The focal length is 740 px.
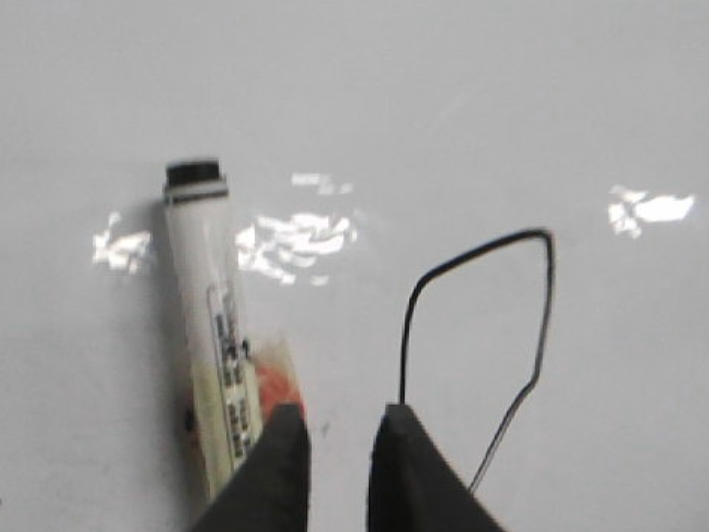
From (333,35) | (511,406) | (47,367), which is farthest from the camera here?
(511,406)

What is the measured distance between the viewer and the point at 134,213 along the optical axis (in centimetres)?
18.2

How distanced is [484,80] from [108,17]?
0.104 meters

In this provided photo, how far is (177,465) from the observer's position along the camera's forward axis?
192 mm

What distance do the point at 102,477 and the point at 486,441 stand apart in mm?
109

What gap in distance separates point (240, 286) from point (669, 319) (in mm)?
146

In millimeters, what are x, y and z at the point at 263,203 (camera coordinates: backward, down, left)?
(-193, -17, 24)

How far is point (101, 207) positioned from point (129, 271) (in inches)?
0.67

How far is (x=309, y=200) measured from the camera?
0.197m

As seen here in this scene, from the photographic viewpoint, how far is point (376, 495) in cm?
10.9

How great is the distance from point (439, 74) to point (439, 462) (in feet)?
0.459

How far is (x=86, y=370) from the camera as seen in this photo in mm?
181

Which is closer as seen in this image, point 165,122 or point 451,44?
point 165,122

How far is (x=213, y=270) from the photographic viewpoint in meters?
0.174

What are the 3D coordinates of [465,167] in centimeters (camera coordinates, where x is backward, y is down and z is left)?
(-21.3, -2.9, -3.2)

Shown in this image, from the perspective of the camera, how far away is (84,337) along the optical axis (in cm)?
18.0

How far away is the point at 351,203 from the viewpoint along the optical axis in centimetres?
20.1

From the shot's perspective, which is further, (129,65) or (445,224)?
(445,224)

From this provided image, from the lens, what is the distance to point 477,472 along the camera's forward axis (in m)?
0.225

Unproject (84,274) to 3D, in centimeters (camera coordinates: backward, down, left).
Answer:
(-17.9, 0.2, 6.5)

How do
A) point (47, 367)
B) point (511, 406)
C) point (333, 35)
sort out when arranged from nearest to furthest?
point (47, 367) < point (333, 35) < point (511, 406)

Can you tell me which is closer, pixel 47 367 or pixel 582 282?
pixel 47 367

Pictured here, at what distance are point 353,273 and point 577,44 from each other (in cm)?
10.1
